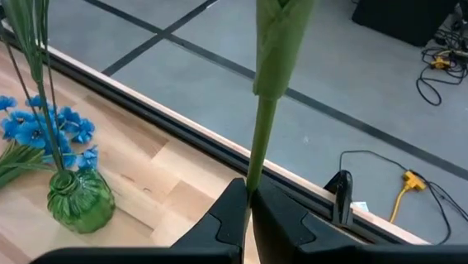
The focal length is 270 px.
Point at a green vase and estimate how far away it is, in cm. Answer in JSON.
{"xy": [82, 206], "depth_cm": 29.5}
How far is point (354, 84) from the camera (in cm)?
182.8
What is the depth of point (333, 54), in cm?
199.8
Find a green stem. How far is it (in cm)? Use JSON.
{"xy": [267, 103], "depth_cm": 7.4}
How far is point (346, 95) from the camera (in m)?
1.754
